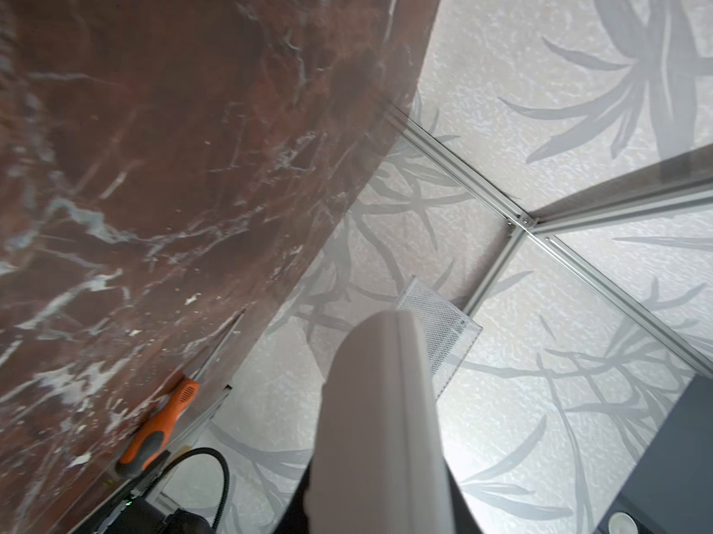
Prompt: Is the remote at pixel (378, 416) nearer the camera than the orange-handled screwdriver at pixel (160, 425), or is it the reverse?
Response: The remote.

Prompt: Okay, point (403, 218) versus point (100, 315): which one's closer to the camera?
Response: Point (100, 315).

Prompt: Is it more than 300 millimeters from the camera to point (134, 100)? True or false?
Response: False.

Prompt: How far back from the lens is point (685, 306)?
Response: 571 millimeters.

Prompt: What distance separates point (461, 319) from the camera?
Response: 689 millimeters.

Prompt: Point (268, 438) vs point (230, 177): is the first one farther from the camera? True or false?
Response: True.

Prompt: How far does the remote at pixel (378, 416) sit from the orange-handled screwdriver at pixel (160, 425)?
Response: 384 millimeters.

